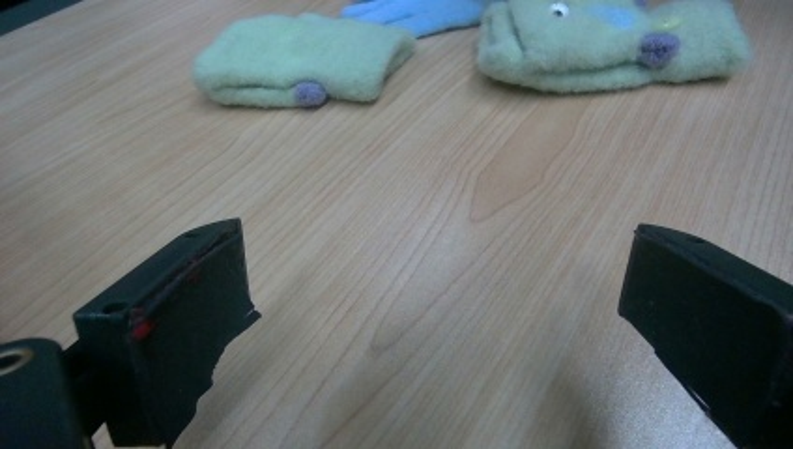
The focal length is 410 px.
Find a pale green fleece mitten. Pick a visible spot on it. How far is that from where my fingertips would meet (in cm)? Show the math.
Where the fingertips would meet: at (431, 251), depth ~ 11.4 cm
Pale green fleece mitten: at (281, 60), depth ~ 21.5 cm
Forward = object depth - fingertip depth = 21.5 - 11.4 = 10.1 cm
Right of the fingertips ~ -7.1 cm
Down from the fingertips ~ -9.5 cm
Distance = sqrt(forward**2 + right**2 + down**2) = sqrt(10.1**2 + (-7.1)**2 + (-9.5)**2) = 15.6 cm
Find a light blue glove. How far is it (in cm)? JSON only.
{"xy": [418, 19], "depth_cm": 24.9}
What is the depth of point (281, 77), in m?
0.21
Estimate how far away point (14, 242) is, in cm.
18.0
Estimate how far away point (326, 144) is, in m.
0.19
